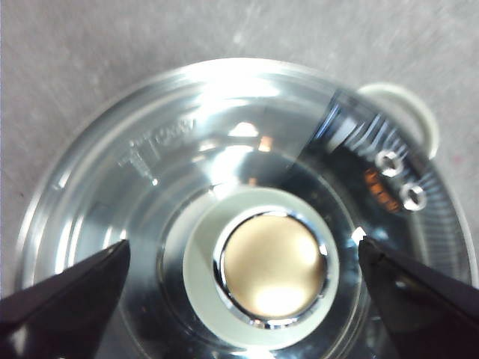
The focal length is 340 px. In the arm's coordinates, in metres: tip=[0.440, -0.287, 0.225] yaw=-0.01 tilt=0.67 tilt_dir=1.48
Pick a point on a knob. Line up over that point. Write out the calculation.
Knob: pixel (262, 265)
Where the gripper would land: (246, 262)
Error right in the image ≈ 0.006 m
Error up in the image ≈ -0.001 m
Image right, in the arm's axes = (cos(yaw), sin(yaw)) = (cos(-0.01), sin(-0.01)) = (1.000, -0.010)
Image up, in the arm's axes = (-sin(yaw), cos(yaw)) = (0.010, 1.000)
Move = error right * image right + error up * image up = 0.006 * (1.000, -0.010) + (-0.001) * (0.010, 1.000) = (0.006, -0.001) m
New position = tip + move = (0.440, -0.287) + (0.006, -0.001) = (0.446, -0.288) m
Length of the move = sqrt(0.006^2 + (-0.001)^2) = 0.006 m
Lined up already (within 0.02 m)? 0.006 < 0.02, so yes
